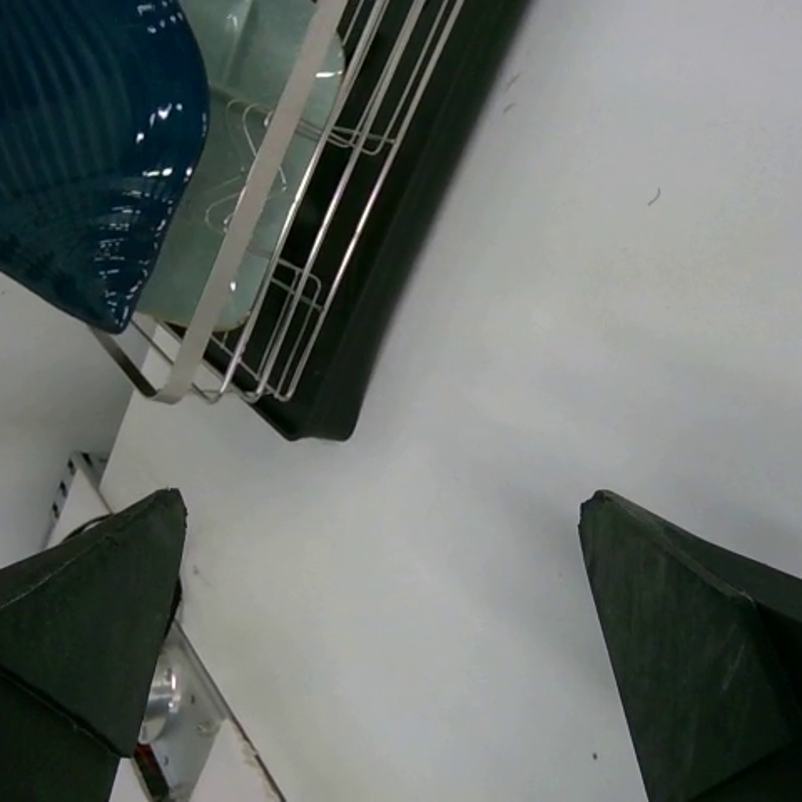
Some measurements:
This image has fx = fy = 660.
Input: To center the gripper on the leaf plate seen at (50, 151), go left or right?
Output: left
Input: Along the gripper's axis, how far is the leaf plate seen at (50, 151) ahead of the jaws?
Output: 23cm
